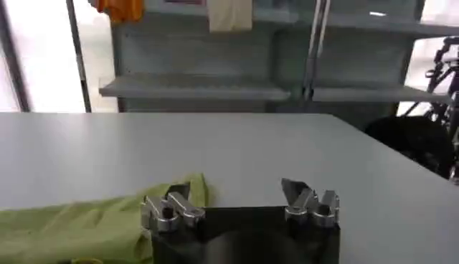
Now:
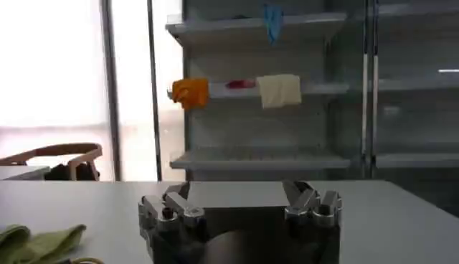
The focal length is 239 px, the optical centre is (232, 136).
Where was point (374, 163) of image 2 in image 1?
[311, 96]
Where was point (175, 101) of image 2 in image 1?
[99, 10]
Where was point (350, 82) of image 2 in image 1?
[299, 12]
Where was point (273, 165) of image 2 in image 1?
[218, 95]
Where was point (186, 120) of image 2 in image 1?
[114, 38]
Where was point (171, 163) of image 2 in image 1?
[100, 90]
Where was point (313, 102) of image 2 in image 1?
[260, 30]
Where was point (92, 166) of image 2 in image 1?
out of view
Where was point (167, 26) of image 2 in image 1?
out of view
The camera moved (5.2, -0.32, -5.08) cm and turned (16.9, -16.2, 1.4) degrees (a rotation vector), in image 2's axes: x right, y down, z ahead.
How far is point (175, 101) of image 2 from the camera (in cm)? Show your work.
In image 1: (99, 10)
Lens distortion: small
Without the rotation = (99, 10) rotated by (-16.9, 16.2, -1.4) degrees = (184, 100)
Parallax in x = 184 - 175 = 9 px, too small to triangulate
Estimated depth ≈ 121.7 cm
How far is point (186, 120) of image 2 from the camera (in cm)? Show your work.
In image 1: (114, 38)
Lens distortion: small
Without the rotation = (114, 38) rotated by (-16.9, 16.2, -1.4) degrees = (194, 120)
Parallax in x = 194 - 186 = 8 px, too small to triangulate
Estimated depth ≈ 157.8 cm
